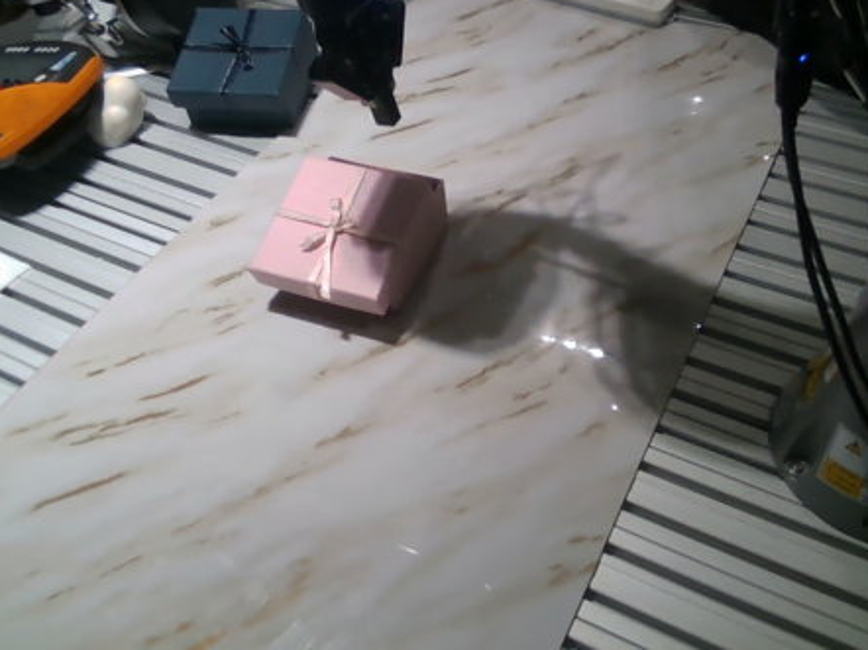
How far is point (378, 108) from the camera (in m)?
0.814
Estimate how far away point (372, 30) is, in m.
0.779
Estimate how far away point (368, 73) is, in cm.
78.5
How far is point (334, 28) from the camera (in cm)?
73.9
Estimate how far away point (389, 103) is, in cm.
82.1
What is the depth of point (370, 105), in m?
0.817
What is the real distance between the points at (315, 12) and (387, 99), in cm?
11.1
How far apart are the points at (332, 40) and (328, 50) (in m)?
0.009
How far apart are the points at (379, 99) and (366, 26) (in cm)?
7.4
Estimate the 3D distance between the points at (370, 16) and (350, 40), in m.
0.032
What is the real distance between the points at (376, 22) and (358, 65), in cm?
4.0
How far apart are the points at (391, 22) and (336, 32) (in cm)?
8.5
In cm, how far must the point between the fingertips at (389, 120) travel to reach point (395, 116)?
0.7
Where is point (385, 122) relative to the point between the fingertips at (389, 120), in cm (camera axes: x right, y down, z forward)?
-0.2, 0.5, -1.6
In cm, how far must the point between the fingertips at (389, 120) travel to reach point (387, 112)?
2.1
